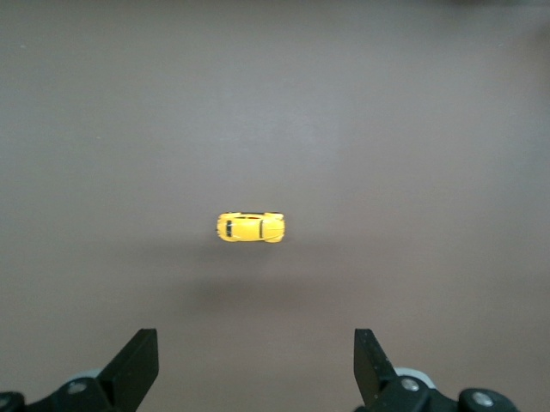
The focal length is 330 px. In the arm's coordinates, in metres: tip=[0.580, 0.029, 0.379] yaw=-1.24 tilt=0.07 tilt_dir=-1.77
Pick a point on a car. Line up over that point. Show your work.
Car: pixel (250, 228)
Going straight down, the gripper lands at: (257, 222)
Offset right in the picture ≈ -0.012 m
Offset up in the picture ≈ -0.010 m
Picture right, in the arm's axes = (cos(yaw), sin(yaw)) = (cos(-1.24), sin(-1.24)) = (0.325, -0.946)
Picture up, in the arm's axes = (-sin(yaw), cos(yaw)) = (0.946, 0.325)
Move = offset right · picture right + offset up · picture up = -0.012 · (0.325, -0.946) + (-0.010) · (0.946, 0.325) = (-0.013, 0.008) m
New position = tip + move = (0.580, 0.029) + (-0.013, 0.008) = (0.567, 0.037) m
Distance to move = √((-0.013)² + 0.008²) = 0.015 m
Lined up before moving (within 0.02 m)? 0.015 < 0.02, so yes
